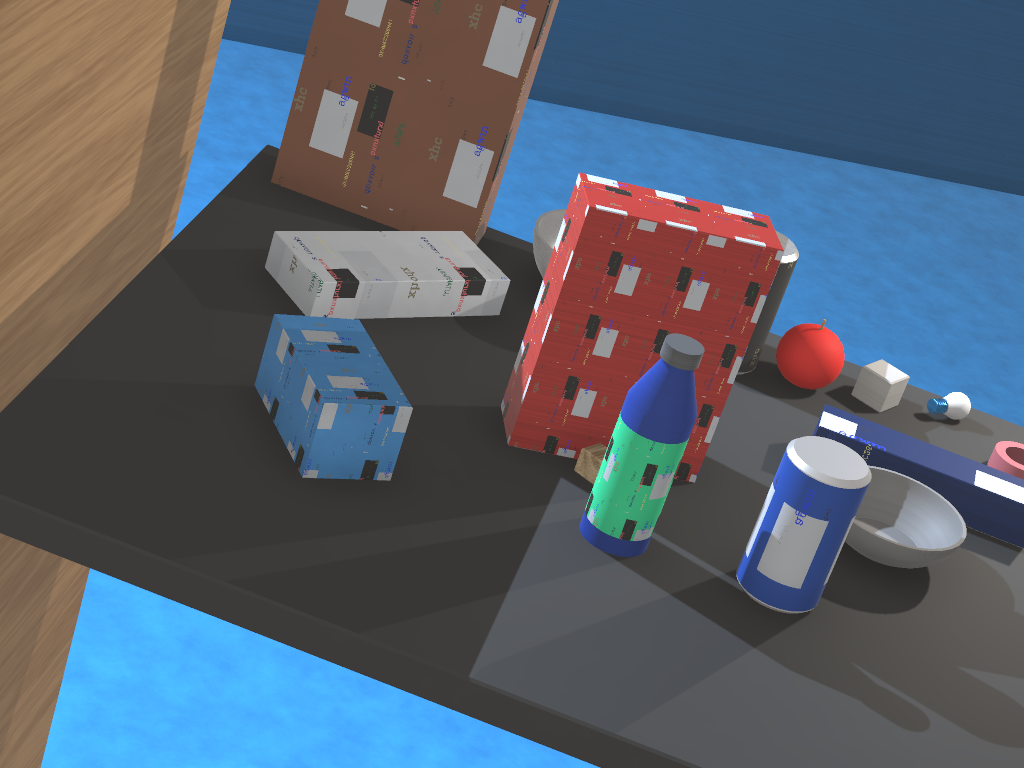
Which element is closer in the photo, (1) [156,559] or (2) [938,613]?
(1) [156,559]

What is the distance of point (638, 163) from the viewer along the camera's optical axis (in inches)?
197.35

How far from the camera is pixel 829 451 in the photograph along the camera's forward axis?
1727 mm

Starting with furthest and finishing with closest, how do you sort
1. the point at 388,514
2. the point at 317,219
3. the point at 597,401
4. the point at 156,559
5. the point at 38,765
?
the point at 38,765 > the point at 317,219 > the point at 597,401 > the point at 388,514 > the point at 156,559

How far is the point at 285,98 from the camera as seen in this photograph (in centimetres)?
476.0

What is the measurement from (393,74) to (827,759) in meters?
0.779

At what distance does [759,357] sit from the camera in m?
2.121

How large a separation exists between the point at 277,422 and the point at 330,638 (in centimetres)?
24.6

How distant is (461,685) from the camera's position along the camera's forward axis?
5.132 ft

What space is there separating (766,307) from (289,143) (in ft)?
1.502

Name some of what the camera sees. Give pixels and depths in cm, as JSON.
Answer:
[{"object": "cube", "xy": [880, 385], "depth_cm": 208.6}, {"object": "can", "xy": [803, 524], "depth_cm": 170.9}]

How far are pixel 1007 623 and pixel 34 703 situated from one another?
1.097 meters

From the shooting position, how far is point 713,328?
1811 millimetres

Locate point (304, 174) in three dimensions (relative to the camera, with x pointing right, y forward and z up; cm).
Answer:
(-18.9, 212.9, 19.1)

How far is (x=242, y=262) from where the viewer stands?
6.518 ft

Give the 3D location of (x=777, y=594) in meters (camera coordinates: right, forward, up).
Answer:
(0.198, 1.738, -0.157)

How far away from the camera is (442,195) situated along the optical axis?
210.7 cm

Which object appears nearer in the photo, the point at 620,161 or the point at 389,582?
the point at 389,582
